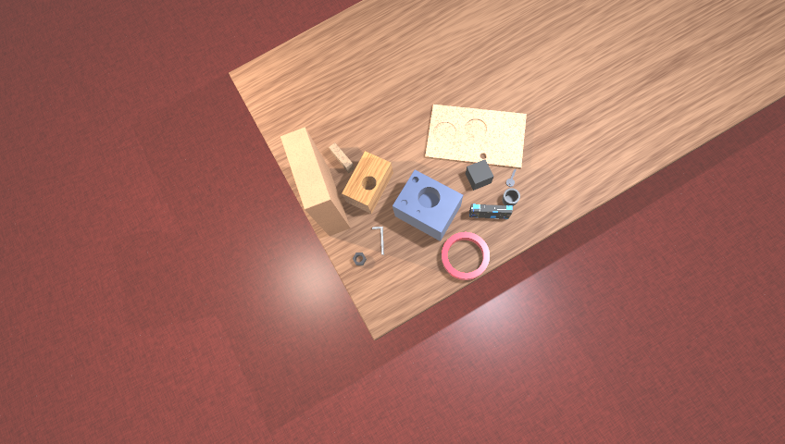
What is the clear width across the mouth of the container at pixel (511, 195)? 2.7 centimetres
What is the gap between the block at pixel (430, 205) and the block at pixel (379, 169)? 5.1 centimetres
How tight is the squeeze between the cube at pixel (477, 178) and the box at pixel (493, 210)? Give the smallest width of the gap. 4.7 centimetres
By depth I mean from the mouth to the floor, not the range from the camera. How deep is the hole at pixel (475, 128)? 0.5 centimetres
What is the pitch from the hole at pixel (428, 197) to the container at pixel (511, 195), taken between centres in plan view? 17.9 centimetres
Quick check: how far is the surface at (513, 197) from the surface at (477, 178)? 9.7 centimetres
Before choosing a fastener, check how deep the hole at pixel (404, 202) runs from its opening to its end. 0.4 centimetres
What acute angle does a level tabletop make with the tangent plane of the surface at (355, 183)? 0 degrees
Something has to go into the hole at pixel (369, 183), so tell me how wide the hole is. 3.2 centimetres
